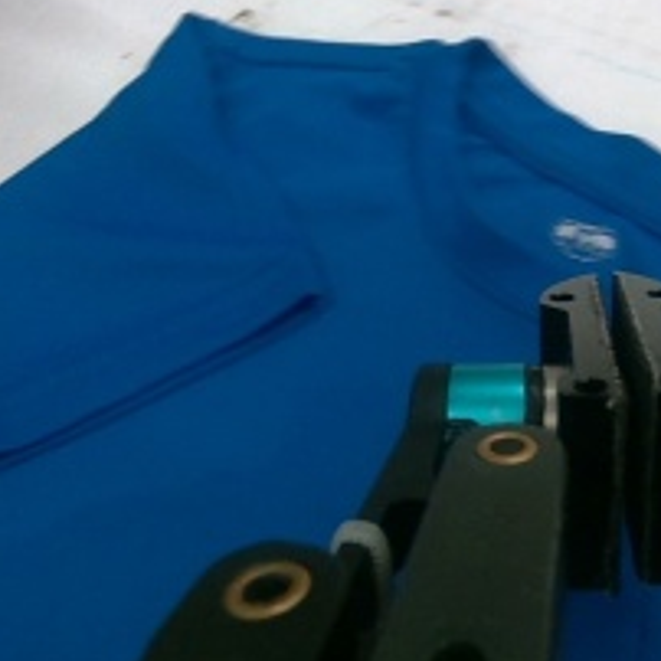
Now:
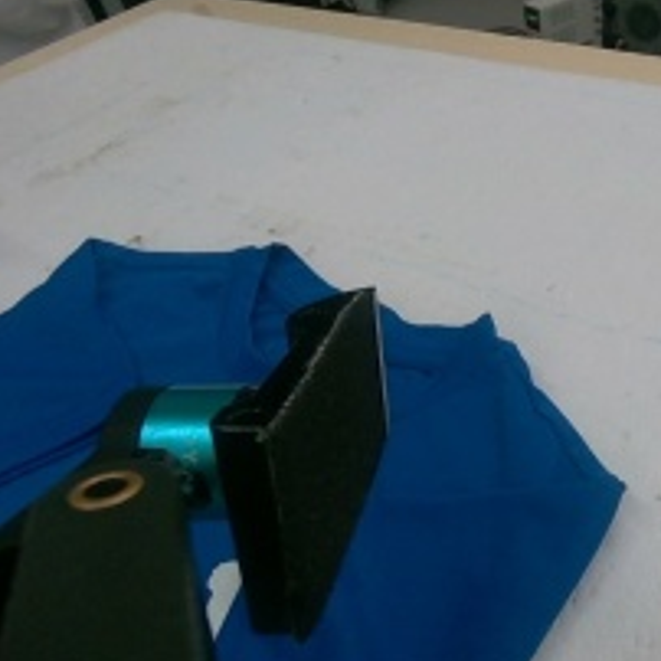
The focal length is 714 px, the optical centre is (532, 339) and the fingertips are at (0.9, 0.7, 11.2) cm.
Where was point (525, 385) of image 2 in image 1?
out of view
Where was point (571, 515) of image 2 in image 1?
out of view
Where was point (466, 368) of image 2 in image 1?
out of view
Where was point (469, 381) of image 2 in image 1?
out of view
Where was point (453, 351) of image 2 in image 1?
out of view
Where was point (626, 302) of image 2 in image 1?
out of view
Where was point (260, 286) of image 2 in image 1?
[458, 106]
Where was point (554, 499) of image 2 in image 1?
out of view
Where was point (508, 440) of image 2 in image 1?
out of view
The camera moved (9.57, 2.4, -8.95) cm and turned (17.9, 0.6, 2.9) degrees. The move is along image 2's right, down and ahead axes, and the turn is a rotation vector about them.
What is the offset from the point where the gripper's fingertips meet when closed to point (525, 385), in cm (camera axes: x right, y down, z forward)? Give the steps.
Same point in image 1: out of view, so can't triangulate
Estimated depth ≈ 25.3 cm
Right of the camera = (x - centre x) * depth / focal length = (525 - 532) * 25.3 / 714 = -0.2 cm
Down from the camera = (y - centre y) * depth / focal length = (385 - 339) * 25.3 / 714 = 1.6 cm
Offset = (right, down, depth) - fingertips = (-0.2, 1.6, 25.3) - (0.9, 0.7, 11.2) = (-1.1, 0.9, 14.1) cm
Would closing now pinch that exact spot? no
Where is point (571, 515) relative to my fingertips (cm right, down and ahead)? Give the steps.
Same point in image 1: out of view, so can't triangulate
Estimated depth ≈ 21.9 cm
Right of the camera = (x - centre x) * depth / focal length = (571 - 532) * 21.9 / 714 = 1.2 cm
Down from the camera = (y - centre y) * depth / focal length = (515 - 339) * 21.9 / 714 = 5.4 cm
Offset = (right, down, depth) - fingertips = (1.2, 5.4, 21.9) - (0.9, 0.7, 11.2) = (0.3, 4.7, 10.7) cm
Would closing now pinch that exact spot? no
